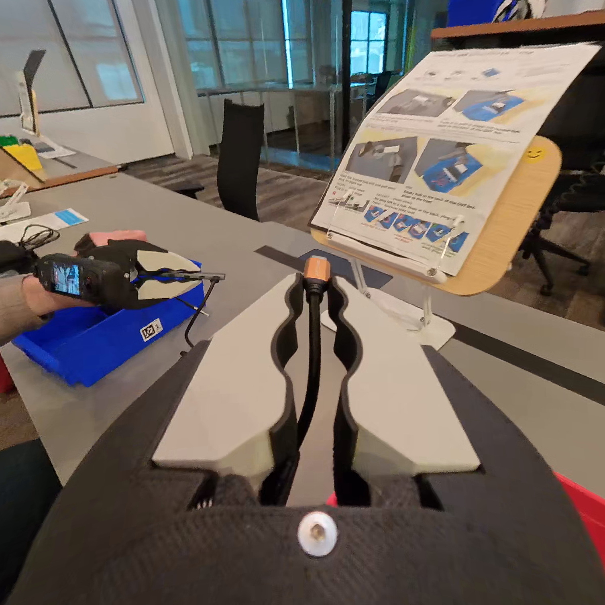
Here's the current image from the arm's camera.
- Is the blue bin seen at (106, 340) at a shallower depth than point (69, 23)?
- yes
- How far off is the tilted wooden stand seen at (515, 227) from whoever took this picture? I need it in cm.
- roughly 41 cm
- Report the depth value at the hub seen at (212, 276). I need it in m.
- roughly 0.49 m
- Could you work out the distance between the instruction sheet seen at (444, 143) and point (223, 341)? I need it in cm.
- roughly 53 cm
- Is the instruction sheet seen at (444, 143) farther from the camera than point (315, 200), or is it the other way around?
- point (315, 200)
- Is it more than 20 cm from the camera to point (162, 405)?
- no
